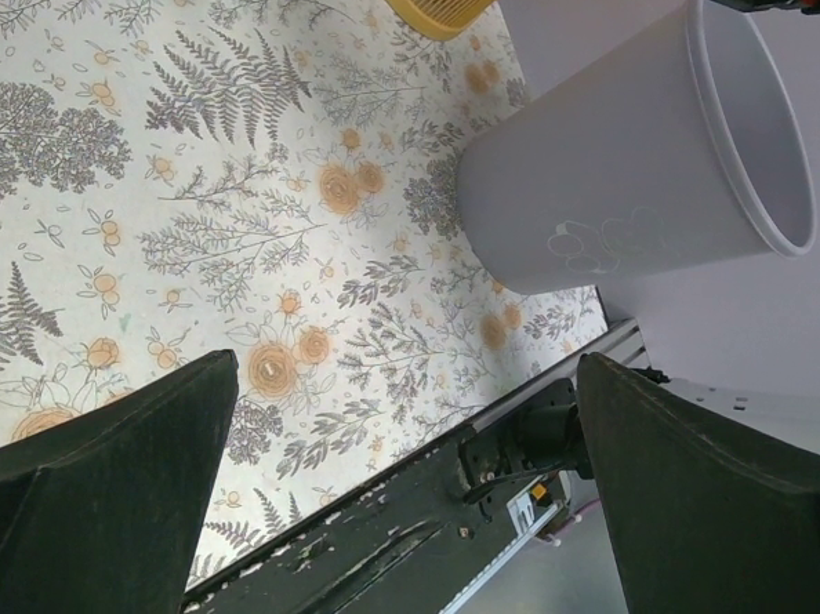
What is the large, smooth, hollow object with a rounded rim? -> It is a grey plastic bin or bucket.
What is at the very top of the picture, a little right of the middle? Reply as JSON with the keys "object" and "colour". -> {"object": "part of a ridged or slotted plastic item", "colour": "yellow"}
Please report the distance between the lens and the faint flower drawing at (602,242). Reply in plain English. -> It's about 20.9 in away.
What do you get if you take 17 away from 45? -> 28
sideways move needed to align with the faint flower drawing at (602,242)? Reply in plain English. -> That's 6.6 in to the right.
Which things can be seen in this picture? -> There is a surface with a plant and flower pattern, a grey bin, part of a yellow plastic object, two dark gripper fingers, and some dark machinery beyond the surface's edge.
